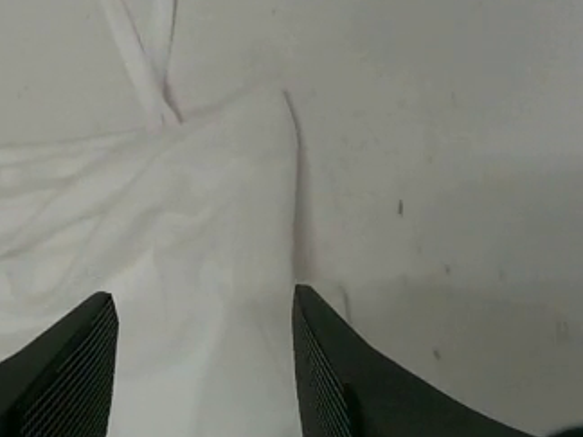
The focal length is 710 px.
distance from fingertips to the white garment @ (173, 216):
0.10 meters.
